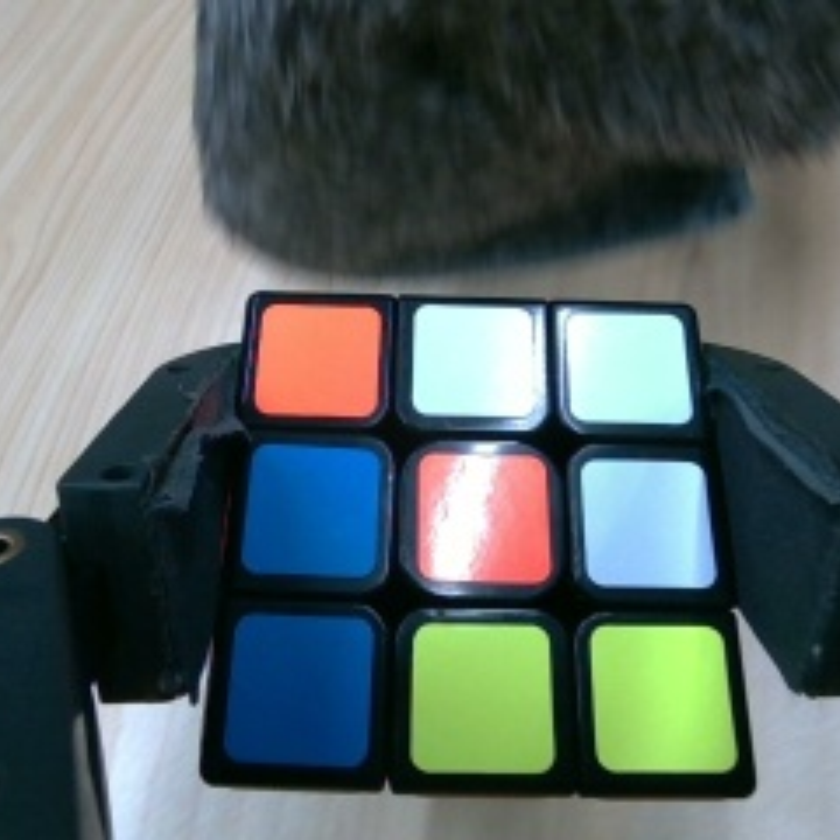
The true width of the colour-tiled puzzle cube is 5.9 centimetres.
